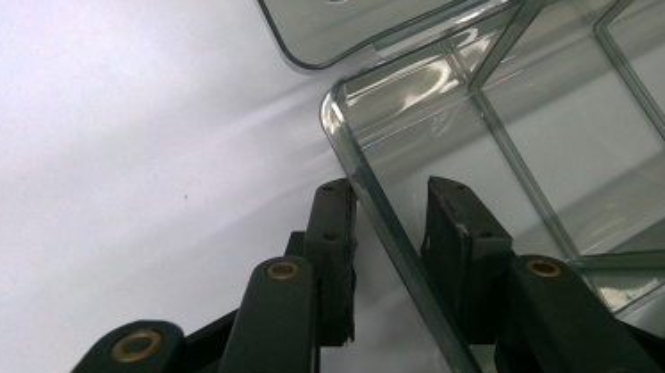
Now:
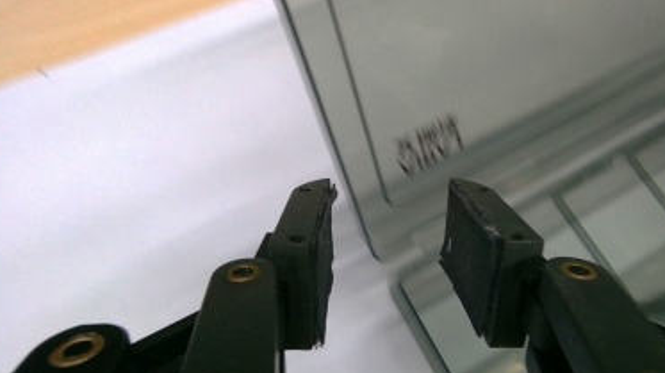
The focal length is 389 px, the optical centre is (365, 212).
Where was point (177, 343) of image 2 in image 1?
on the gripper
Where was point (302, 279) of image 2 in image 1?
on the gripper
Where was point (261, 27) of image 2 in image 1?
out of view
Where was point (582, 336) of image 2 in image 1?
on the gripper
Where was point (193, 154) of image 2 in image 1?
out of view
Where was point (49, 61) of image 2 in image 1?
out of view
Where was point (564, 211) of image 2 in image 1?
[605, 50]
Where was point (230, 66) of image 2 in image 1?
out of view
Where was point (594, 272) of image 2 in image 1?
on the gripper
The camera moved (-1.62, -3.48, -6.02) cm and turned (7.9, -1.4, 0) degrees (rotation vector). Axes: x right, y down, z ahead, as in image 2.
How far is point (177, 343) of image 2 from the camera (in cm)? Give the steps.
In image 1: it moves with the camera, so can't triangulate
Depth ~ 7.0 cm
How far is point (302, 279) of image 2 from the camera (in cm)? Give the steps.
In image 1: it moves with the camera, so can't triangulate
Depth ~ 8.2 cm
